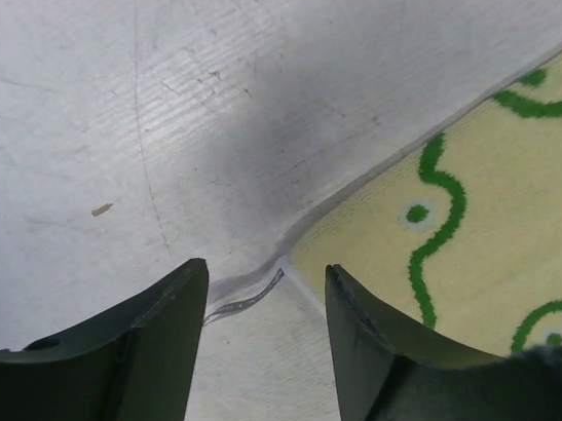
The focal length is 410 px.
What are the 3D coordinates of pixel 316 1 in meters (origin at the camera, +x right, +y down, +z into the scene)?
(0.016, -0.094, 0.184)

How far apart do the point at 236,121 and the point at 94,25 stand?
0.250 ft

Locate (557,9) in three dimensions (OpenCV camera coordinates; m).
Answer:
(0.127, -0.093, 0.189)

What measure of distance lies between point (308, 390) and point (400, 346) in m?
0.196

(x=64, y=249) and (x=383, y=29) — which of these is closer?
(x=383, y=29)

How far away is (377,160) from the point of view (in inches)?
8.14

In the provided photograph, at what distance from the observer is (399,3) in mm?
185

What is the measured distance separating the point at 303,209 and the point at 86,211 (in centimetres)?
11.3

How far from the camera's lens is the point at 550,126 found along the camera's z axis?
203mm

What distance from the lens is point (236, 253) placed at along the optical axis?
0.219 m

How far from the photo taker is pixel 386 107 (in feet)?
0.653

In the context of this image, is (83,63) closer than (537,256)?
Yes

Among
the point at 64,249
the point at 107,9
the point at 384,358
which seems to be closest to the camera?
the point at 384,358

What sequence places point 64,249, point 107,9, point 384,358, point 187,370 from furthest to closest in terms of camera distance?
point 64,249 > point 107,9 > point 187,370 > point 384,358

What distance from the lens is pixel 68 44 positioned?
185mm

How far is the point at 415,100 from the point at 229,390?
198 millimetres

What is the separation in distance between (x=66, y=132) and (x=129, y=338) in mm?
153

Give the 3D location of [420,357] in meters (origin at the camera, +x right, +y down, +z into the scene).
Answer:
(0.023, 0.025, 0.066)

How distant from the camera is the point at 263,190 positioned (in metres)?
0.209

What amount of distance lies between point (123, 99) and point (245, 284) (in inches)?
4.49

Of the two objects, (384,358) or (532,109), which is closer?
(384,358)

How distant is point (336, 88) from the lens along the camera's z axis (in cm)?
19.5

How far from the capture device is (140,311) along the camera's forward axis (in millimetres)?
94
